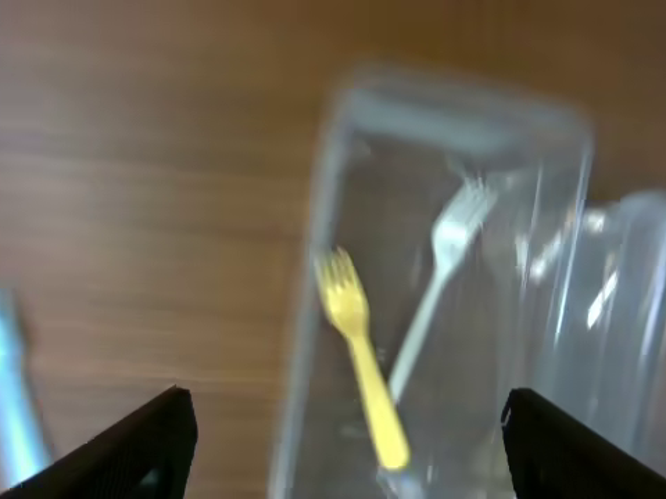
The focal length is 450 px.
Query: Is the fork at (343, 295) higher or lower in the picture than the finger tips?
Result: Higher.
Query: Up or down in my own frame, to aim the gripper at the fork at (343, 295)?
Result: Down.
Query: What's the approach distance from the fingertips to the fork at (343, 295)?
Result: 0.192 m.
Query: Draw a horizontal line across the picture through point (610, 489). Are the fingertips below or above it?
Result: Above.
